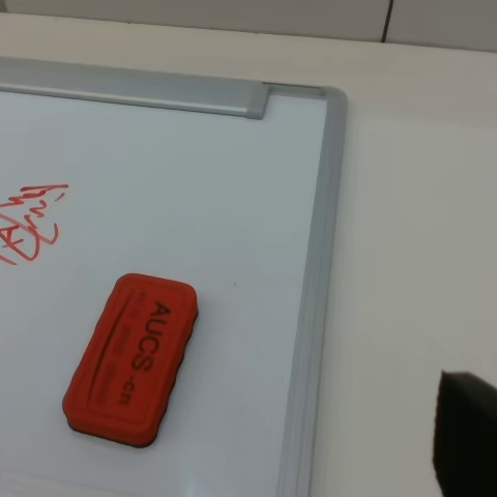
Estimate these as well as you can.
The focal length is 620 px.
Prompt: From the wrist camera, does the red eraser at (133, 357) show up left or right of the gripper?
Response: left

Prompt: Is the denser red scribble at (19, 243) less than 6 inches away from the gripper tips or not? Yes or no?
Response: no

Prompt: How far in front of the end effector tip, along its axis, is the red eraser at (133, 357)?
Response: 0.236 meters

